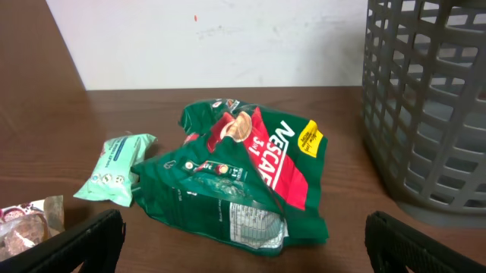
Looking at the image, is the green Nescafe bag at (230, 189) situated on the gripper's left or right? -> Left.
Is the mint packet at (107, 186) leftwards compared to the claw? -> Yes.
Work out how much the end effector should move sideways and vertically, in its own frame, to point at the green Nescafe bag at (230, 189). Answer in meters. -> Left 0.013 meters and down 0.075 meters.
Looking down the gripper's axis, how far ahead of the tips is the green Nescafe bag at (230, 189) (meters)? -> Around 0.117 meters.
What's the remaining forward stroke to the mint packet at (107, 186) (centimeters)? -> Around 19.2 centimeters.
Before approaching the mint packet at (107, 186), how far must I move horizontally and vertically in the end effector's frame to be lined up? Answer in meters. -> Left 0.182 meters and down 0.130 meters.
